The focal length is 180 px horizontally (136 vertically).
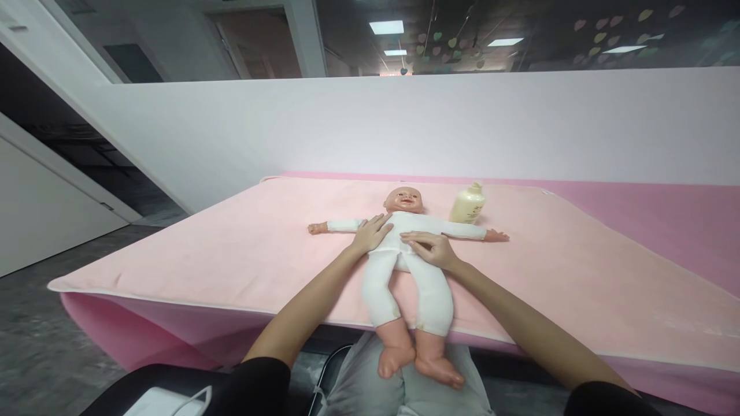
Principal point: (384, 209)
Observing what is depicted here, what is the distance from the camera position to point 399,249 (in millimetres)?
371

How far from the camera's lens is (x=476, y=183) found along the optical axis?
0.434 metres

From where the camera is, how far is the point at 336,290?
32.1 cm

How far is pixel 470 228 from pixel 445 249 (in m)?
0.173

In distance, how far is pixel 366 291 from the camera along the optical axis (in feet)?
1.008

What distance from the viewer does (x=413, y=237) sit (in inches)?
14.13

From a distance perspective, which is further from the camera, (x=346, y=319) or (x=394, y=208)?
(x=394, y=208)

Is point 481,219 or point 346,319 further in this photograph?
point 481,219

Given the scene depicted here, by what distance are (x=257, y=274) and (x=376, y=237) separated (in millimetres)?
268

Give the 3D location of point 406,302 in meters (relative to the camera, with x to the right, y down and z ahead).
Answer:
(0.039, 0.216, 0.314)

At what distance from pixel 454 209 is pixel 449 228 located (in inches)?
3.11

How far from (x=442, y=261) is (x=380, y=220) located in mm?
208

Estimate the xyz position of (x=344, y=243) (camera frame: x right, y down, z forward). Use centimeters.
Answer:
(-10.1, 11.7, 46.8)

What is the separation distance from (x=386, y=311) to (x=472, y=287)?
0.523 ft

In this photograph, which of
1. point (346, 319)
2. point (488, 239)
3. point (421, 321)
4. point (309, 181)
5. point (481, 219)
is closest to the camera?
point (421, 321)

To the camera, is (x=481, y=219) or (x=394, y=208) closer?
(x=394, y=208)

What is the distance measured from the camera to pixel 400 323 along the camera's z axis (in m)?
0.261

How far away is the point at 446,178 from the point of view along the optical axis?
2.931 feet

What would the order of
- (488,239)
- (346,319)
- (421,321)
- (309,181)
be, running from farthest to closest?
(309,181) → (488,239) → (346,319) → (421,321)

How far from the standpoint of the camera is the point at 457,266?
1.061 ft

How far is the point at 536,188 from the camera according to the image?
773mm

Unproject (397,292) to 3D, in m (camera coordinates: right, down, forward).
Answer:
(0.026, 0.206, 0.339)

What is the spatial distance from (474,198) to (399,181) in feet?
1.411
